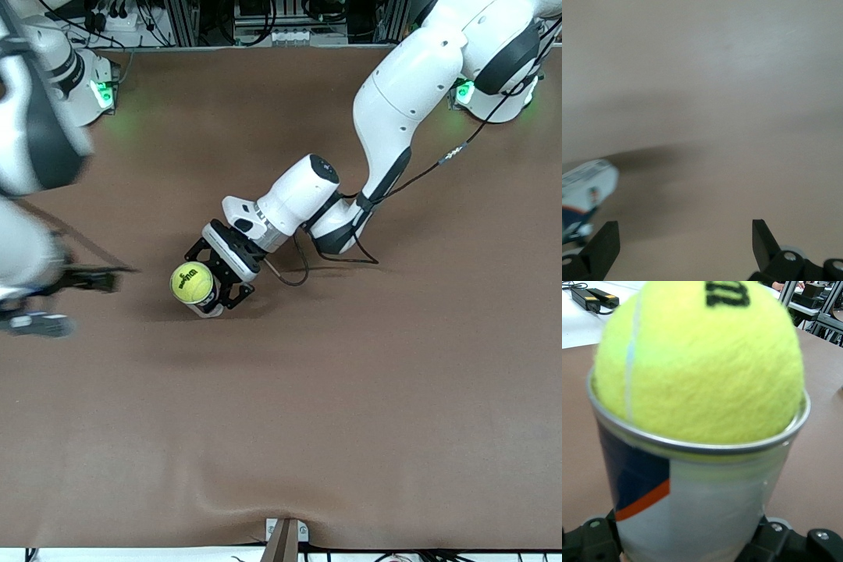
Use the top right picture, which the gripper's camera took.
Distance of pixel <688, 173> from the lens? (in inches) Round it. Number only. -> 18
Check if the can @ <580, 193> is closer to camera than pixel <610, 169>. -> Yes.
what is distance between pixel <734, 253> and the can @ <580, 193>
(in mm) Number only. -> 377
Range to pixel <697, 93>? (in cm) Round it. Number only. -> 42
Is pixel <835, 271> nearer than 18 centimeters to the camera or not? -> Yes.
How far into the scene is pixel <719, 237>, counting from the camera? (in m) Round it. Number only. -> 0.50
